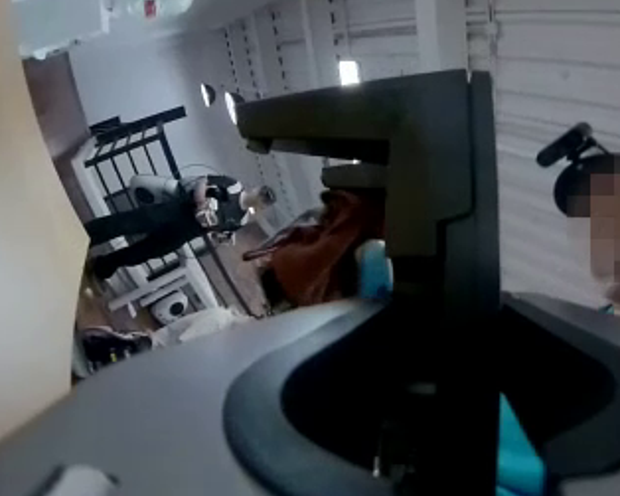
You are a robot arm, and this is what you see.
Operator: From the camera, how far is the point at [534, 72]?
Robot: About 131.2 centimeters
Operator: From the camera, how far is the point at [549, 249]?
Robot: About 203.6 centimeters
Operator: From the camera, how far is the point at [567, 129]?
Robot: About 132.9 centimeters
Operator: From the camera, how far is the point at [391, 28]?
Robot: About 225.7 centimeters
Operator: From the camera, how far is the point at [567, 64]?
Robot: About 108.4 centimeters
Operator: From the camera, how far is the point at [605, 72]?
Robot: About 91.0 centimeters
